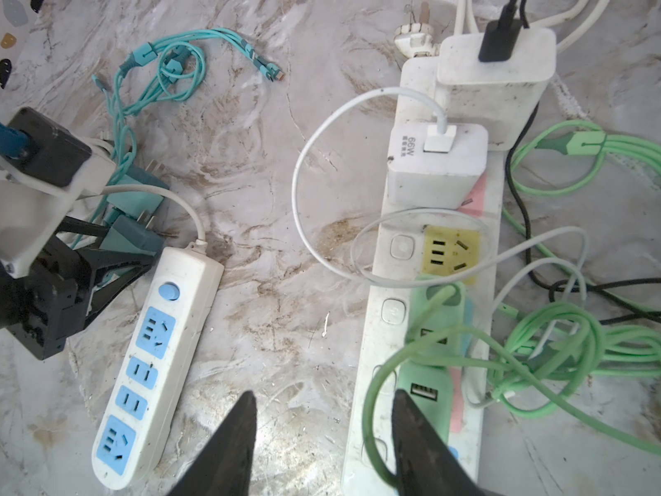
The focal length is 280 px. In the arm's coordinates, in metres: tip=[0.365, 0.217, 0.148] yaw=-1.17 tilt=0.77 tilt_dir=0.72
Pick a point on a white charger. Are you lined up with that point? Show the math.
White charger: pixel (436, 172)
Where the gripper would land if it went straight down: (367, 366)
Error right in the picture ≈ 0.047 m
Error up in the picture ≈ 0.098 m
Picture right, in the arm's axes = (cos(yaw), sin(yaw)) = (cos(-1.17), sin(-1.17)) = (0.390, -0.921)
Picture up, in the arm's axes = (-sin(yaw), cos(yaw)) = (0.921, 0.390)
Move = error right × picture right + error up × picture up = 0.047 × (0.390, -0.921) + 0.098 × (0.921, 0.390) = (0.109, -0.005) m
New position = tip + move = (0.365, 0.217) + (0.109, -0.005) = (0.474, 0.212) m
Distance to move = √(0.109² + (-0.005)²) = 0.109 m
Lined up (within 0.02 m)? 0.109 ≥ 0.02, so no
